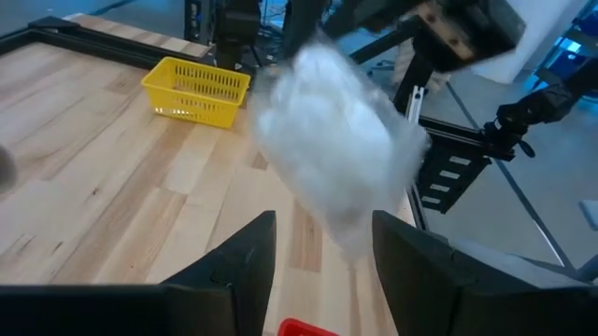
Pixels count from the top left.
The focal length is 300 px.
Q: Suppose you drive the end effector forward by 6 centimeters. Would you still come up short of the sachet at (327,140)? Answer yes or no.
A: no
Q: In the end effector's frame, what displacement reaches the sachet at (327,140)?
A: right: 0.1 centimeters, up: 2.5 centimeters and forward: 2.4 centimeters
